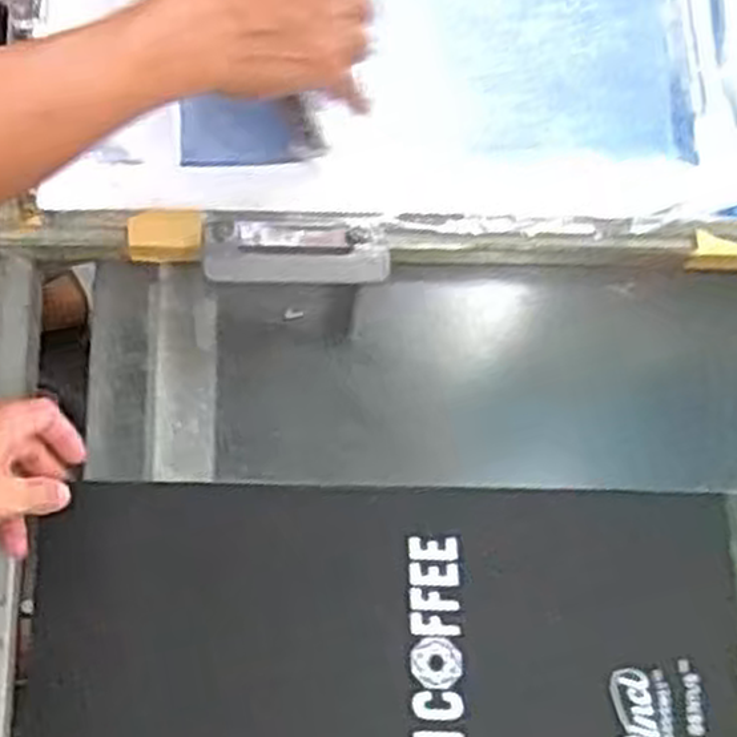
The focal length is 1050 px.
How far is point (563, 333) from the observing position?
0.730 meters

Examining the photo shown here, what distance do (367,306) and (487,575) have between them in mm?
188

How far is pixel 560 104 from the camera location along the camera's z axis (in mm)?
769

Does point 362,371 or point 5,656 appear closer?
point 5,656

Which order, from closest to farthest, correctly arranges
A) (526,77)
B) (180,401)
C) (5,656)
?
(5,656) < (180,401) < (526,77)

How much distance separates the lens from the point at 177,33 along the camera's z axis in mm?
530

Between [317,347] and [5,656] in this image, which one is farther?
[317,347]

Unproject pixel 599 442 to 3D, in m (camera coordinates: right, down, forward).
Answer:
(0.144, 0.048, 0.706)

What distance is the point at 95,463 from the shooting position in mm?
654

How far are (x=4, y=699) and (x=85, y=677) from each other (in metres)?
0.050

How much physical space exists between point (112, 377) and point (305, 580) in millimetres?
181

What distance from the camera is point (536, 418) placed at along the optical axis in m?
0.707

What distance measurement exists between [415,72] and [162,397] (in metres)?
0.292

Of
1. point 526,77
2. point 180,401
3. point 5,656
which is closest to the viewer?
point 5,656

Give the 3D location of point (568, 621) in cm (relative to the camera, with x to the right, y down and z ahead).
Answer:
(11.9, 15.5, 66.6)

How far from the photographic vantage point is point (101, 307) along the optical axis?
2.252ft

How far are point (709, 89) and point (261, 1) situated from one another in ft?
1.182

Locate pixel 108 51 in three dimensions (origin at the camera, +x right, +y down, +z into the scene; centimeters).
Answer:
(-12.7, -15.5, 50.3)

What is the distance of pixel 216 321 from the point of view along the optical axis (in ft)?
2.279

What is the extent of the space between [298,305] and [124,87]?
23.3 centimetres

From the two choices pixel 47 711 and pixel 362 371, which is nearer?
pixel 47 711

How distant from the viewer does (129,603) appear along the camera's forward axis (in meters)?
0.644

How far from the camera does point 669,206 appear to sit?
2.488 ft
